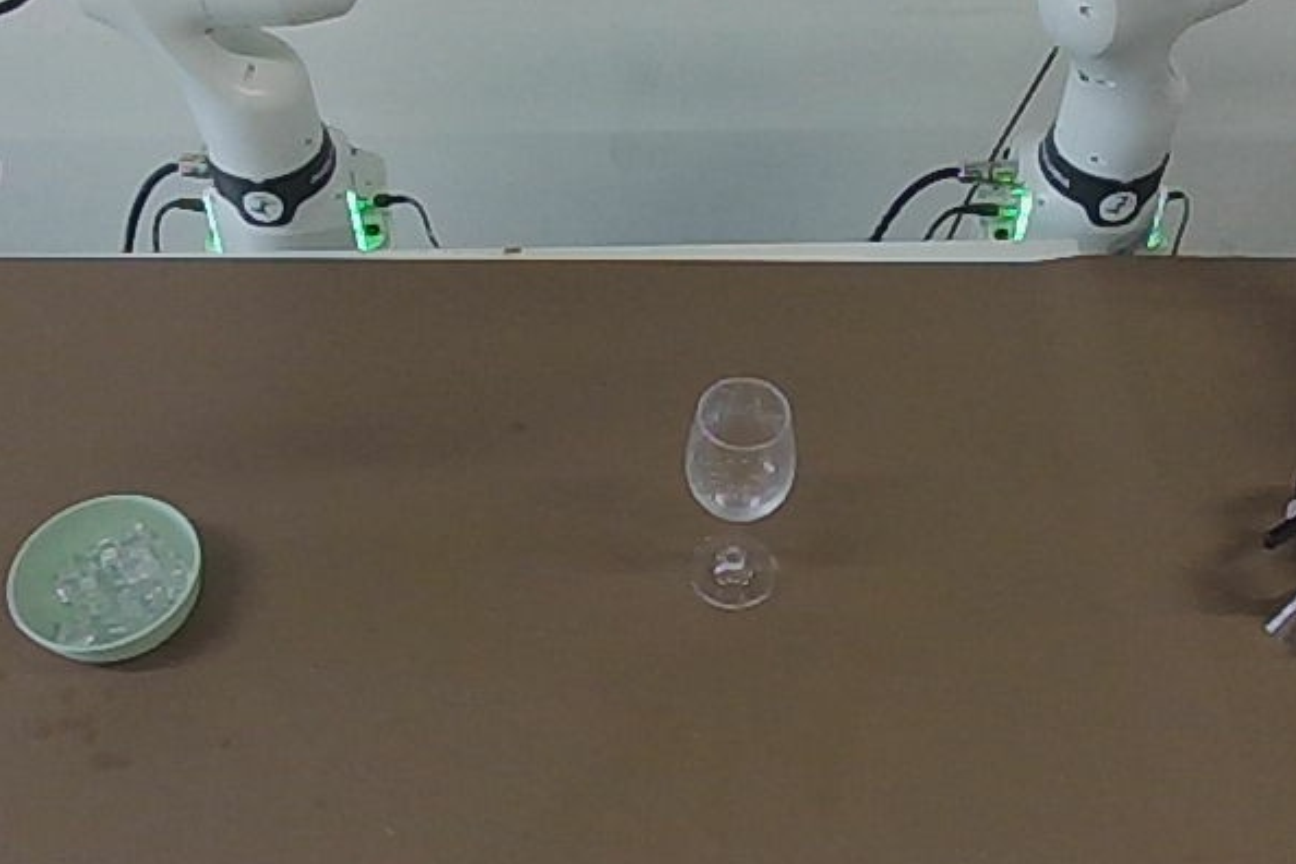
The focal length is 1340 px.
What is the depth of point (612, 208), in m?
2.013
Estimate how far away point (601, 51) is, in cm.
177.9
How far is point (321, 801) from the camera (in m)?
0.927
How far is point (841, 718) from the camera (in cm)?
97.4
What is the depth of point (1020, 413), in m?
1.145
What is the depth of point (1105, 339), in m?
1.192
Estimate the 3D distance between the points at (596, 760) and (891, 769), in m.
0.210
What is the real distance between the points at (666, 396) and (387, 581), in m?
0.287
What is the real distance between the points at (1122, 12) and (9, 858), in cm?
105.3
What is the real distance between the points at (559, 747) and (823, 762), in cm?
18.9
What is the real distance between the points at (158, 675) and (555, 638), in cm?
29.0
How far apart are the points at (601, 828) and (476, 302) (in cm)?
51.9
